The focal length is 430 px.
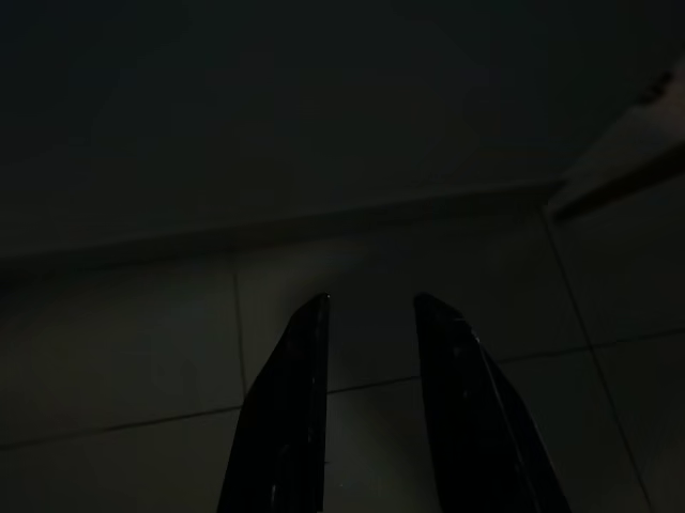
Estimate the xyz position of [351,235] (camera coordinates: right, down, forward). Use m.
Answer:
(0.016, -0.046, 0.838)

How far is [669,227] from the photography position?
0.88m

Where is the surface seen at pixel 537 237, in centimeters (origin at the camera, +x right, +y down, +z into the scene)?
(38.8, -4.3, 85.4)

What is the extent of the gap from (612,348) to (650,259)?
0.21 m

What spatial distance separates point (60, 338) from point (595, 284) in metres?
1.02

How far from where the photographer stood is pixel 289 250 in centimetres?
82.1

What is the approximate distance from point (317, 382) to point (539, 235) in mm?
876

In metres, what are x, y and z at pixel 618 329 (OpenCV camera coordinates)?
(0.514, 0.132, 0.797)

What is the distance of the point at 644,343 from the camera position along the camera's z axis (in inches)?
31.48

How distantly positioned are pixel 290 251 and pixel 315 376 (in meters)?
0.75

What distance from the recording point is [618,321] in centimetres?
80.2

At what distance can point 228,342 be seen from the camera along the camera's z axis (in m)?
0.76

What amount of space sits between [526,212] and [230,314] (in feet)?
2.02

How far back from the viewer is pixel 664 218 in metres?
0.88

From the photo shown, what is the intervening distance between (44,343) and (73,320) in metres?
0.07

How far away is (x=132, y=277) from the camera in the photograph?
80.9cm

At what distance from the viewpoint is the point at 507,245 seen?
846 mm

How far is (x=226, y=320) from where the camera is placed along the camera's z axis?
772 millimetres
